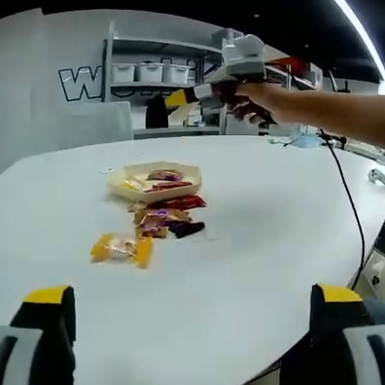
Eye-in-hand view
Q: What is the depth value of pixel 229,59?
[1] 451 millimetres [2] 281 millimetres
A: [2]
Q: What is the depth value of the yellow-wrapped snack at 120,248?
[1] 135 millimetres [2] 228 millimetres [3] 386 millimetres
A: [2]
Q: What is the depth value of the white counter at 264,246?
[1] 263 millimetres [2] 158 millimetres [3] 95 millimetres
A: [1]
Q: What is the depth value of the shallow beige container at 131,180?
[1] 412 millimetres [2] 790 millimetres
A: [1]
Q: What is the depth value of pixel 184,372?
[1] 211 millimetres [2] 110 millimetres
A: [2]
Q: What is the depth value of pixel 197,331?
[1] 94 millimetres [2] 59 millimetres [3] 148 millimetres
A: [3]
